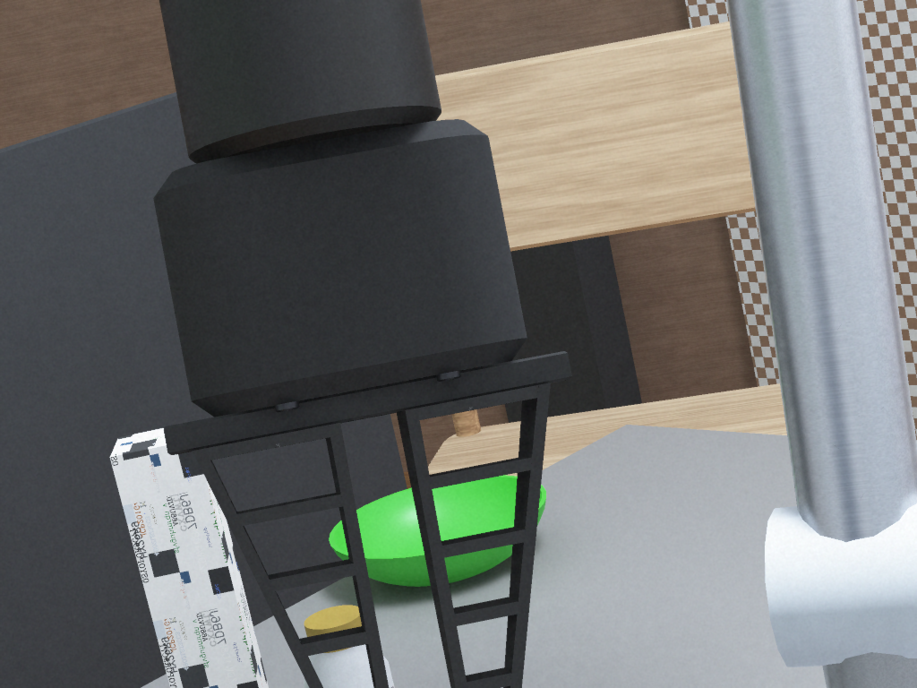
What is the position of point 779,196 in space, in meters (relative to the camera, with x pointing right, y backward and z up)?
(0.127, -0.912, 0.058)

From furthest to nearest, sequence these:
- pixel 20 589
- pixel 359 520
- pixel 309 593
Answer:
pixel 309 593
pixel 20 589
pixel 359 520

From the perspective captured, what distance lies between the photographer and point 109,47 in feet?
12.800

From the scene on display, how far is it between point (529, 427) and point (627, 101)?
192.1 cm

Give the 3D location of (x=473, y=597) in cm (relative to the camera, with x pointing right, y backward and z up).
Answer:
(0.9, -144.2, -15.9)

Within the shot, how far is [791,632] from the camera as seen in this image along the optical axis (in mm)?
923

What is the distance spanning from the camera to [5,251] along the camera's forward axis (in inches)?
65.42

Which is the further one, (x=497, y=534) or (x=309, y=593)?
(x=309, y=593)

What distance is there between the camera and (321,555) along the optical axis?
1.884 m

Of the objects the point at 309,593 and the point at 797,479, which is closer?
the point at 797,479

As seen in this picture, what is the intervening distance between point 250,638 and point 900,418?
1.507ft

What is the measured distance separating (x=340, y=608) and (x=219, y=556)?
85mm

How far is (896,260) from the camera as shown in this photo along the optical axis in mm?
3442

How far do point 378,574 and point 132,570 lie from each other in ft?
1.165

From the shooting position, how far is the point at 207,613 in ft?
4.041

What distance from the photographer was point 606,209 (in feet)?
7.941

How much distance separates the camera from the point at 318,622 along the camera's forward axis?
45.83 inches
